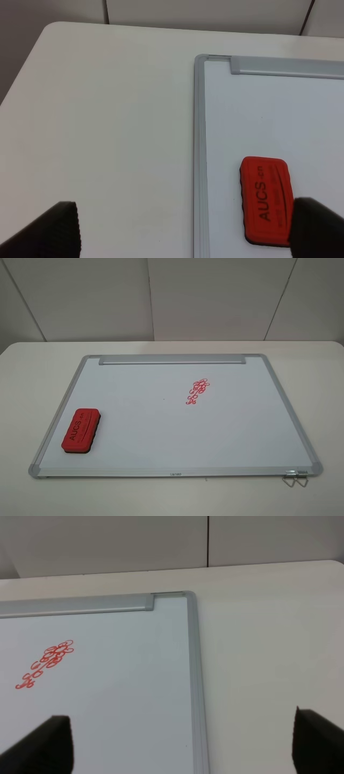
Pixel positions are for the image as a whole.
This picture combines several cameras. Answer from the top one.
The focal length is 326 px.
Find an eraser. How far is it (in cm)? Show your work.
Location: (266, 200)
Edges: (265, 157), (269, 245)
Span in pixels = √((269 − 265)² + (245 − 157)²) = 88 px
Actual span ≈ 11.0 cm
Distance = focal length × actual span ÷ span in pixels = 326 × 11.0 ÷ 88 = 40.8 cm
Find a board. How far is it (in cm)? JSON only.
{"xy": [253, 119], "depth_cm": 49.6}
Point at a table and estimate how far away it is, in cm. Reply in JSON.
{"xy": [107, 119], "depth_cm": 48.8}
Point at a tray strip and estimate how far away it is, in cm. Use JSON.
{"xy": [284, 66], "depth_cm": 57.3}
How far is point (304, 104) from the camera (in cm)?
51.9
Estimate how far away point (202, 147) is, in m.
0.459
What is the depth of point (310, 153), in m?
0.457
